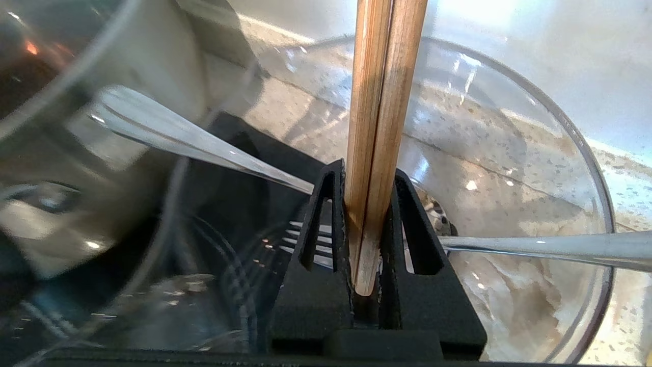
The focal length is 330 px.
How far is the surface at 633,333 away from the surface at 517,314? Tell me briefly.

It's about 5.3 centimetres.

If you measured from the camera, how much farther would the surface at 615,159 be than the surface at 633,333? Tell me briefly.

Close to 3.1 centimetres.

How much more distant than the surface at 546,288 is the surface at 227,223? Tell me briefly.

It's 6.4 centimetres deeper.

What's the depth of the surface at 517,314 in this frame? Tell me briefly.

About 17.8 centimetres from the camera.

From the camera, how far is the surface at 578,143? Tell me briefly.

Its depth is about 20.6 centimetres.

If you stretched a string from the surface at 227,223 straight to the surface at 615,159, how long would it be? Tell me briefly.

roughly 25.4 centimetres

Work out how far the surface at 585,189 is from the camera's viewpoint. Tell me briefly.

About 19.7 centimetres from the camera.

